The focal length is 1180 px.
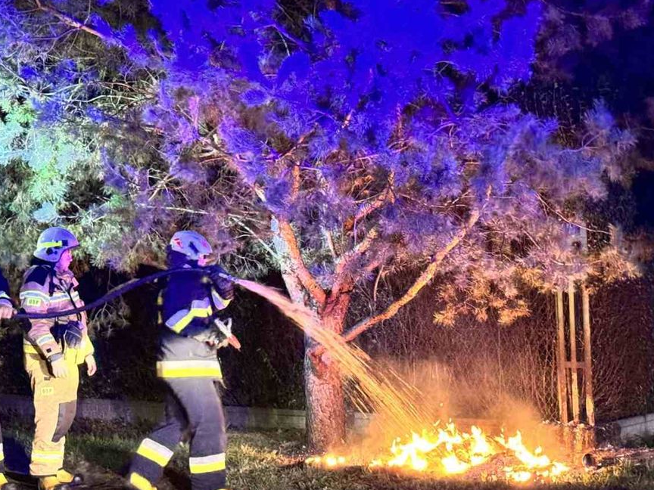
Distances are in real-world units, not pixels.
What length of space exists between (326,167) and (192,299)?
123cm

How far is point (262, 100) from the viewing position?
7.42 m

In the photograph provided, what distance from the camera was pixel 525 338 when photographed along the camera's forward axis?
966 cm

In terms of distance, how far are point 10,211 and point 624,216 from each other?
5001mm

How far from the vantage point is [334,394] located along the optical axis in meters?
9.08

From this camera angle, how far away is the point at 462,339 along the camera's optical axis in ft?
32.5

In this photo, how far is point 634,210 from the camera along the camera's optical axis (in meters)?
9.69

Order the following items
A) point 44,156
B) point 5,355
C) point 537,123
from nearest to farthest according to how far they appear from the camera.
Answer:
1. point 537,123
2. point 44,156
3. point 5,355

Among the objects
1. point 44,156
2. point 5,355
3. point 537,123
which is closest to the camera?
point 537,123

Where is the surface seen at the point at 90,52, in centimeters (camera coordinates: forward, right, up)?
(872, -174, 142)

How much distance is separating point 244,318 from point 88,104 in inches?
134

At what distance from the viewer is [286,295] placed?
10.2 metres

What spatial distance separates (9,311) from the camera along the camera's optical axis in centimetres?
769

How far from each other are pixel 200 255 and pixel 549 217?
95.4 inches

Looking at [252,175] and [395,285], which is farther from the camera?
[395,285]

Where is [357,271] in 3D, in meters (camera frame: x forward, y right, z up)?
(8.48, 0.22, -0.19)

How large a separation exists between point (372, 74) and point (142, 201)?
1951 millimetres

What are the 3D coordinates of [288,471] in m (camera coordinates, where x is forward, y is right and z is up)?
(8.47, -0.28, -1.63)

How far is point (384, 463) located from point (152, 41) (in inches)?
135

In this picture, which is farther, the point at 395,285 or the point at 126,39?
the point at 395,285

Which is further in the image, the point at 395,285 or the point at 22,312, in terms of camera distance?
the point at 395,285

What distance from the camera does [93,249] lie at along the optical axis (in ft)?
29.8

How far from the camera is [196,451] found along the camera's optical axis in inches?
295
